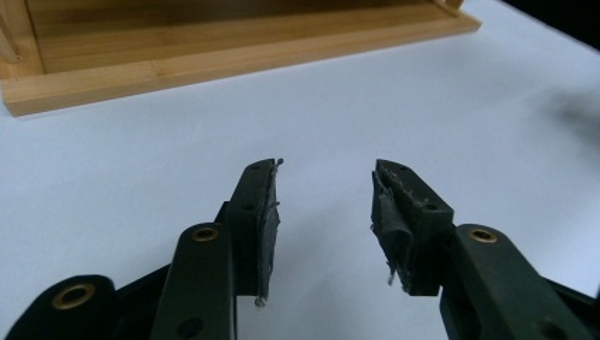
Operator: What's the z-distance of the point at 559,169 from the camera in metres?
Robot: 0.243m
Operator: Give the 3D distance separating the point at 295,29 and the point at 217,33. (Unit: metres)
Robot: 0.073m
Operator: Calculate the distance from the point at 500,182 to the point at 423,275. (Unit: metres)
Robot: 0.181m
